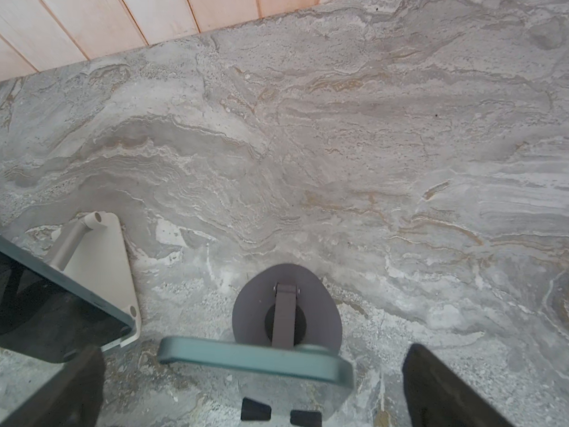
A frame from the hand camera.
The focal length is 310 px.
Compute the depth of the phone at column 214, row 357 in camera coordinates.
108 mm
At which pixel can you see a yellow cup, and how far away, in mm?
No yellow cup in view, so I can't say.
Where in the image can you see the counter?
column 406, row 154
